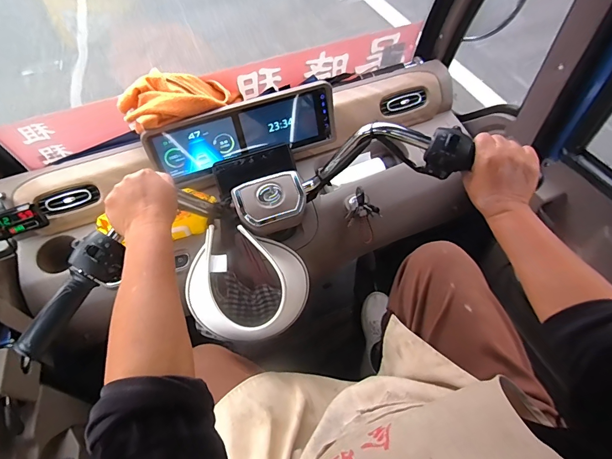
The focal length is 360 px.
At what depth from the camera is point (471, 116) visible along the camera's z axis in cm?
83.3

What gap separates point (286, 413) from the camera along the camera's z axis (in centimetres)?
57.2

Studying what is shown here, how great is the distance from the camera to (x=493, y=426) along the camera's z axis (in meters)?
0.299

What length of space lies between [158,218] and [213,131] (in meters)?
0.288

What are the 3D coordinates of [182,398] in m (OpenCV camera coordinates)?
(-0.105, 0.143, 0.304)

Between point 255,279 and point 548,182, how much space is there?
57.6 cm

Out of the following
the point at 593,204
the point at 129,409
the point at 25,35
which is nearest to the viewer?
the point at 129,409

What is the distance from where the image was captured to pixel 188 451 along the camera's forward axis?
27.5cm

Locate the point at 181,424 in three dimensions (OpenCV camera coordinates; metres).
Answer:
(-0.101, 0.157, 0.289)

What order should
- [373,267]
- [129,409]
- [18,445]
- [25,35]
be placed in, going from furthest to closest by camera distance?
[373,267] → [25,35] → [18,445] → [129,409]

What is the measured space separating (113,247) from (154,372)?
21.3 centimetres

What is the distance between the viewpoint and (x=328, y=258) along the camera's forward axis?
2.810ft

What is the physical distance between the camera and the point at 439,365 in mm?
590

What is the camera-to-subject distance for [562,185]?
26.43 inches

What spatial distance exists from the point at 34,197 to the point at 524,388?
2.873ft

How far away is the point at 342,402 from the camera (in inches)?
23.91

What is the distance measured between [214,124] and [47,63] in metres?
0.452

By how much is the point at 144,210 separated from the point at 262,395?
0.347 metres

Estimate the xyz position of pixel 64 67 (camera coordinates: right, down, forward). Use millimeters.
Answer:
(-559, -375, 814)

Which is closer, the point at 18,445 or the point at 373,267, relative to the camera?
the point at 18,445

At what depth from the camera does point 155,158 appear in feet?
2.177

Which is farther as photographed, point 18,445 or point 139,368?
point 18,445

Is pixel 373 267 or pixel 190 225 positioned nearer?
pixel 190 225
